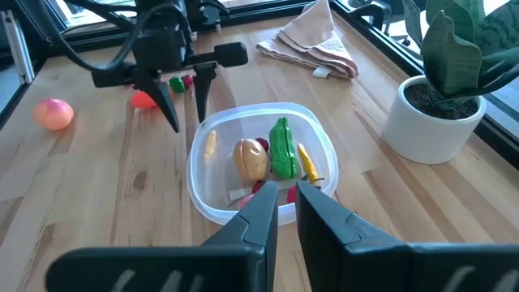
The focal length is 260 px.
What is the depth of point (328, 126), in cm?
42.5
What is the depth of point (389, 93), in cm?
47.5
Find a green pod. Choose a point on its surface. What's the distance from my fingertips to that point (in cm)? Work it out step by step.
Where the fingertips would meet: at (287, 192), depth ≈ 10.9 cm
Green pod: at (282, 148), depth ≈ 37.1 cm
Forward = object depth - fingertip depth = 37.1 - 10.9 = 26.2 cm
Right of the fingertips ≈ 1.8 cm
Down from the fingertips ≈ -1.8 cm
Total distance = √(forward² + right² + down²) = √(26.2² + 1.8² + (-1.8)²) = 26.3 cm
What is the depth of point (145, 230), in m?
0.32
